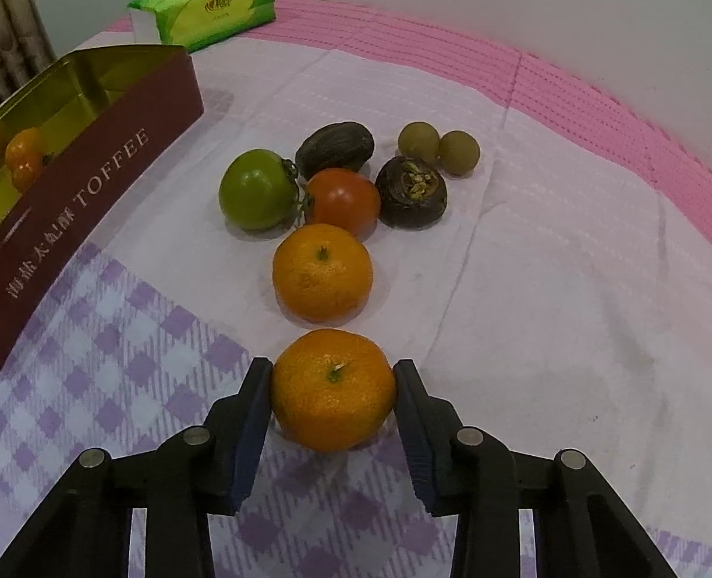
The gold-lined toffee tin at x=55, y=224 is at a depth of 13 cm.
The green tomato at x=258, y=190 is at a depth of 14 cm.
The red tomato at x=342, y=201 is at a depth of 15 cm.
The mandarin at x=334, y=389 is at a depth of 10 cm.
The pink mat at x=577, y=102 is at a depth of 26 cm.
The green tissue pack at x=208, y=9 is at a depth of 24 cm.
